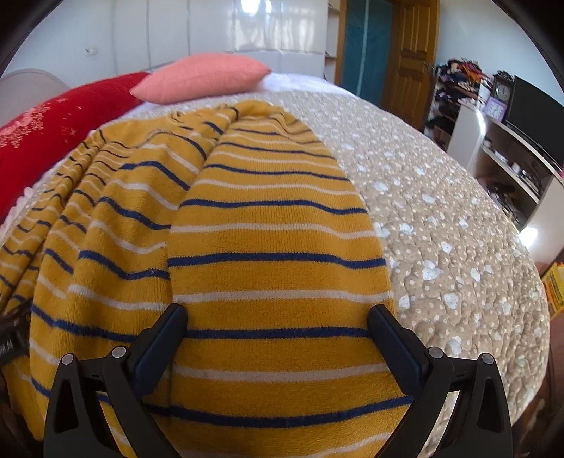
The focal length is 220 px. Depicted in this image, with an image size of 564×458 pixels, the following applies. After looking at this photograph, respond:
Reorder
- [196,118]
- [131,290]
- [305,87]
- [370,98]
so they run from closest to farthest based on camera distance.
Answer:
1. [131,290]
2. [196,118]
3. [305,87]
4. [370,98]

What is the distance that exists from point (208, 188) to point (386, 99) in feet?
10.283

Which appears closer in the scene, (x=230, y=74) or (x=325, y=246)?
(x=325, y=246)

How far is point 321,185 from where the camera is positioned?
164 mm

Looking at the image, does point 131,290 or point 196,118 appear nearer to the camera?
point 131,290

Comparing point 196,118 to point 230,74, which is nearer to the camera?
point 196,118

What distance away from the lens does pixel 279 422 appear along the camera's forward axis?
0.067 m

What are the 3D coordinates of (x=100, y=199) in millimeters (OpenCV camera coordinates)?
(-119, -27, 104)

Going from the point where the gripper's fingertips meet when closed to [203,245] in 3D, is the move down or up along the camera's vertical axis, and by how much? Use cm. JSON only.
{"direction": "up", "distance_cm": 3.3}

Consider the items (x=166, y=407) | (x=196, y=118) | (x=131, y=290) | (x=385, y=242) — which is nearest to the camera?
(x=166, y=407)

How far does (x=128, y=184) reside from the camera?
0.395ft

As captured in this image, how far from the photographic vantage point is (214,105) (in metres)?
0.414

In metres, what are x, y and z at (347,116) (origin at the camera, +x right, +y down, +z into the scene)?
(0.130, -0.241, 0.360)

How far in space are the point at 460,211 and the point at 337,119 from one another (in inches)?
10.53

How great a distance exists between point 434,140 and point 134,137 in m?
2.294

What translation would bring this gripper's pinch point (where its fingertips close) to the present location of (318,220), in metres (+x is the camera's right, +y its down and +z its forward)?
(0.023, -0.049, 0.006)

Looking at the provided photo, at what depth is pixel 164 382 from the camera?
75mm

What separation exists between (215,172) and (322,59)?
211.4cm

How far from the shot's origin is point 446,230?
0.156 metres

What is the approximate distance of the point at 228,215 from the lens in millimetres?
132

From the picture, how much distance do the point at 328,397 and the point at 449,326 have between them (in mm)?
93

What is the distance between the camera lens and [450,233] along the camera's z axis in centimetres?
15.4

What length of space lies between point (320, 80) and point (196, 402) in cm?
121.7

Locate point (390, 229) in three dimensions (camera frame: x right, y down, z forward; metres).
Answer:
(0.085, -0.008, 0.152)

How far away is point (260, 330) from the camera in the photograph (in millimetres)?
95

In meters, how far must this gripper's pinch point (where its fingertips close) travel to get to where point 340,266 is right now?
0.040

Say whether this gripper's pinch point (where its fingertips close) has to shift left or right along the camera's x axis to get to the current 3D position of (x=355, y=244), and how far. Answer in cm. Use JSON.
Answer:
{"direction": "right", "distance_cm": 4.8}
